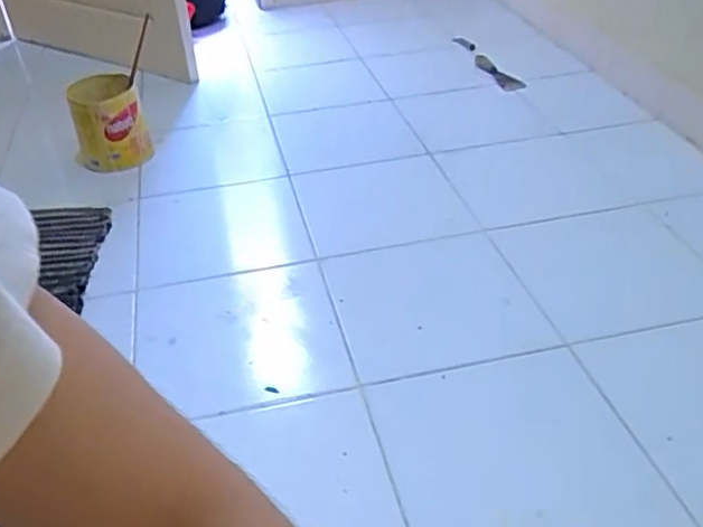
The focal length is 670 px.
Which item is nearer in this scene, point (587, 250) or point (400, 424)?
point (400, 424)

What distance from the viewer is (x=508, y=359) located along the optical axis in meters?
0.906

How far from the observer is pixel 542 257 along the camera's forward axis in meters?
1.203

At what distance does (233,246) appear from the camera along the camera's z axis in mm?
1268

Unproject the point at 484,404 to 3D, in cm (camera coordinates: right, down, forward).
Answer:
(17.1, 18.2, 86.2)

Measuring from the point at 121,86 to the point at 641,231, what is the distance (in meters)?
1.073

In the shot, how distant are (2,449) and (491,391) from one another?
2.434 feet

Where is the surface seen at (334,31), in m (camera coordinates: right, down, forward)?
(-0.057, -0.748, 2.180)

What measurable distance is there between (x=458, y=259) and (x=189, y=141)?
2.681 ft

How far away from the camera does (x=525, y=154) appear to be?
57.30 inches

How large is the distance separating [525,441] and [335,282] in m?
0.435

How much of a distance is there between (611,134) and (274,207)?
698 mm

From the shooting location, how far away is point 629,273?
45.70 inches

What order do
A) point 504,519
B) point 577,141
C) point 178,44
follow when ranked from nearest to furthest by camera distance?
point 504,519
point 577,141
point 178,44

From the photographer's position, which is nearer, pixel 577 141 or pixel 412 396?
pixel 412 396

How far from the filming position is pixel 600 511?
0.734 meters

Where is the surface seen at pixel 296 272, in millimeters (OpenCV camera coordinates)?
(-92, 15, 1113)

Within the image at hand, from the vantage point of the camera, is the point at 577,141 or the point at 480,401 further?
the point at 577,141

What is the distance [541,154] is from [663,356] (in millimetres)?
660

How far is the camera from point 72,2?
1.990m

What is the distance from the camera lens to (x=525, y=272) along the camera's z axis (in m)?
1.206

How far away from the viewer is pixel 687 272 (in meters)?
1.126

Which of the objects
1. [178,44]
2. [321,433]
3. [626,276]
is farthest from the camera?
[178,44]
